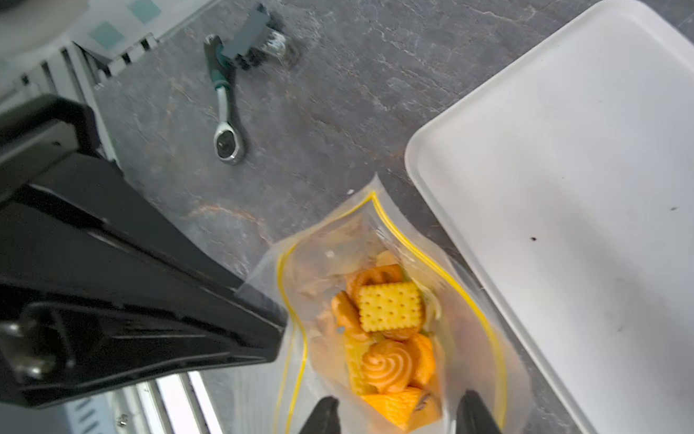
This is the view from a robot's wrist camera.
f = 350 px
Tell me if the point at <523, 417> is nearer to the camera than 590 mm. Answer: Yep
Tell me if the tray at <663, 246> is nearer to the camera than 110 mm. Answer: Nope
Tell me if the ratchet wrench at <225, 104> is nearer to the camera than 200 mm. Answer: Nope
Tell me if the point at <689, 109> is nearer to the camera than 140 mm. Answer: Nope
Tell me if the point at <284, 117> is nearer to the camera than 240 mm. Answer: Nope
